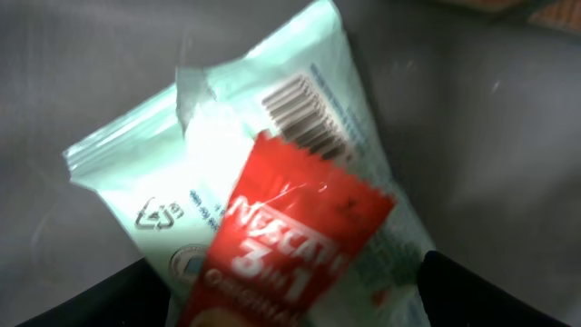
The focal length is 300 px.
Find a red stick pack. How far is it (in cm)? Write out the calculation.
Pixel: (305, 214)
Edge pixels: (220, 227), (335, 280)
Apparent size = sqrt((335 - 220)^2 + (280 - 227)^2) = 127 px
Physical size: about 3.2 cm
Depth = focal length * physical size / apparent size = 300 * 3.2 / 127 = 7.6 cm
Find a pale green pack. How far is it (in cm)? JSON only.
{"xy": [287, 91], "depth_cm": 7.9}
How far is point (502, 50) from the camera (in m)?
0.112
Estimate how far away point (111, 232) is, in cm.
9.2
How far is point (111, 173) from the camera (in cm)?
7.4
